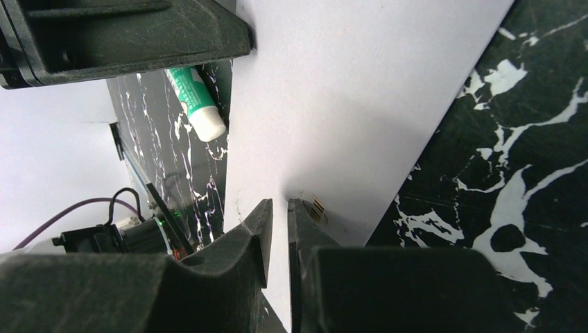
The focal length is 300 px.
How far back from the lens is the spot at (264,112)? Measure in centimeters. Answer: 14.9
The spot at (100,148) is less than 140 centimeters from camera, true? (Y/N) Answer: Y.
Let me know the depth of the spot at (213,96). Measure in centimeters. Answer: 19.5
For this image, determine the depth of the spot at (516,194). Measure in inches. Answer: 2.9
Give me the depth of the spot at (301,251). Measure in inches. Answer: 3.1
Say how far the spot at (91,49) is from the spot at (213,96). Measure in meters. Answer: 0.078
